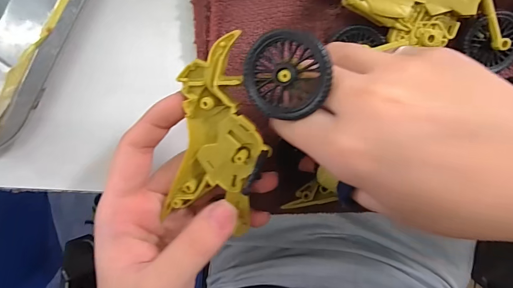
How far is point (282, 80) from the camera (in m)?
0.133
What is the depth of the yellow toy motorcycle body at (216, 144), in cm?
15.9
